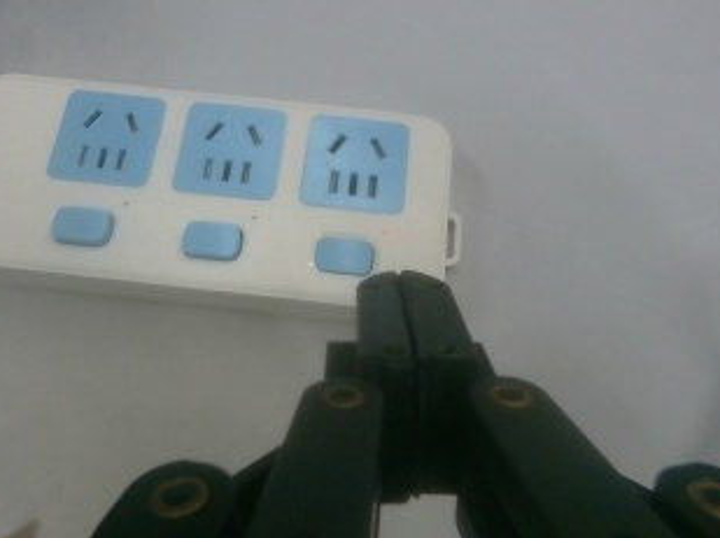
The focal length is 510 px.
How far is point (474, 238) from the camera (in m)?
0.194
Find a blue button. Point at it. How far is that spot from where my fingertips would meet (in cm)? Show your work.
Where the fingertips would meet: at (393, 308), depth: about 11.2 cm
Blue button: at (346, 255), depth: about 16.1 cm
Forward = object depth - fingertip depth = 16.1 - 11.2 = 4.9 cm
Right of the fingertips: about -1.1 cm
Down from the fingertips: about -1.4 cm
Total distance = sqrt(forward^2 + right^2 + down^2) = sqrt(4.9^2 + (-1.1)^2 + (-1.4)^2) = 5.2 cm
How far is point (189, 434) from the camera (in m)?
0.172
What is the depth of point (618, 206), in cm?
20.0
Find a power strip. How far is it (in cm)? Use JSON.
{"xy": [129, 192], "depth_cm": 16.4}
